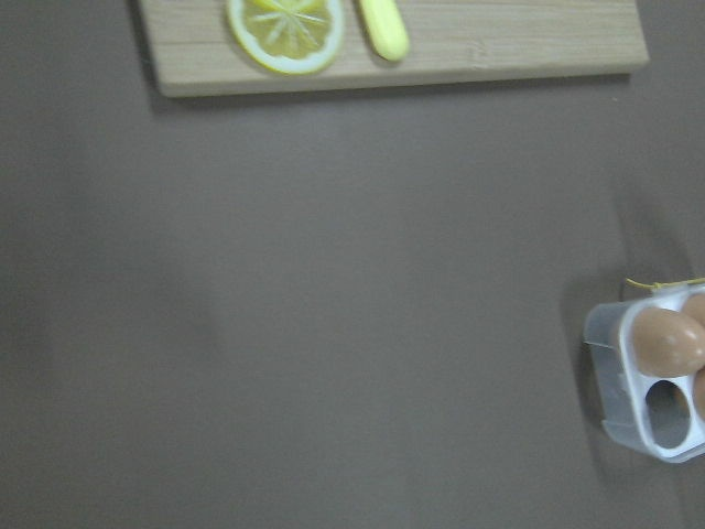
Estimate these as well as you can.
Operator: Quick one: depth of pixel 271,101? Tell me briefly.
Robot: Looking through the camera, pixel 271,101 is about 29.1cm away.
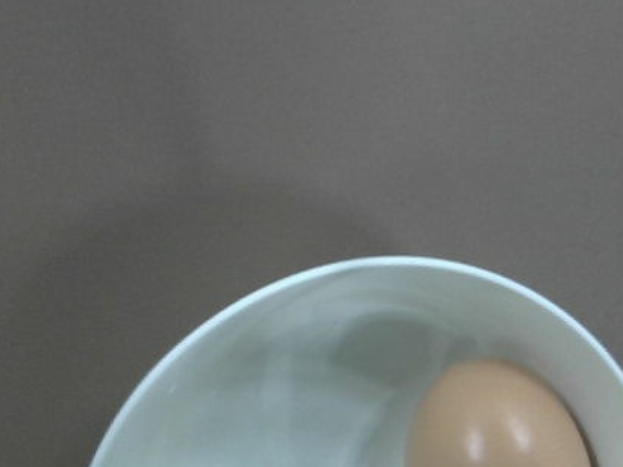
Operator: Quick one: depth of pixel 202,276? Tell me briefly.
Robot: Looking through the camera, pixel 202,276 is about 17.9cm away.
